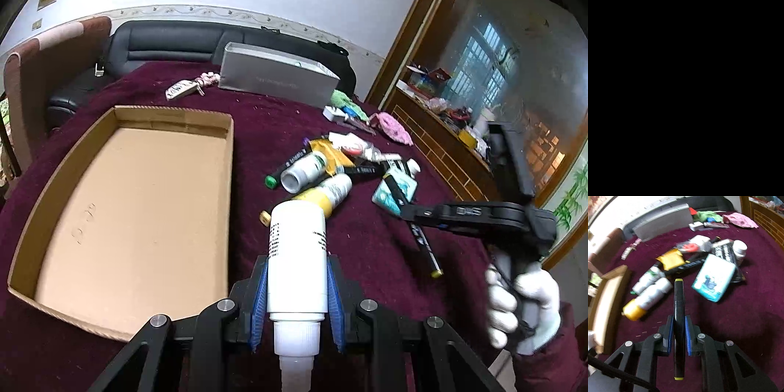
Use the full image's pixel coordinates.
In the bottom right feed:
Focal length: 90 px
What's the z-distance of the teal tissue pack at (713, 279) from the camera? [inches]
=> Approximately 6.0 inches.
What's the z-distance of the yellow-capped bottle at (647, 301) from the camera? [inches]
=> Approximately 6.8 inches.
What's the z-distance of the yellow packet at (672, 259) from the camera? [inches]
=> Approximately 8.5 inches.
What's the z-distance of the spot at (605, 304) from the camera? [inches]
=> Approximately 10.2 inches.
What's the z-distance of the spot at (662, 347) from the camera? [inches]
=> Approximately 2.5 inches.
